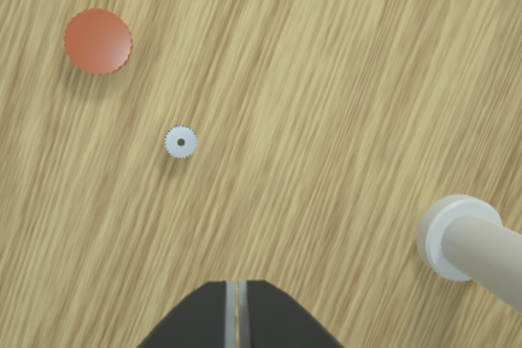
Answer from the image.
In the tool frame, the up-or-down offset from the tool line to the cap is 85 mm up.
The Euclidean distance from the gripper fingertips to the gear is 287 mm.
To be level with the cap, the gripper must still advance 271 mm.
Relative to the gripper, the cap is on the left.
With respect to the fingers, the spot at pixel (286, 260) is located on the right.
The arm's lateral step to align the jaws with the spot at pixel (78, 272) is 146 mm to the left.
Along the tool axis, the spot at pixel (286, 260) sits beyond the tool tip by 315 mm.
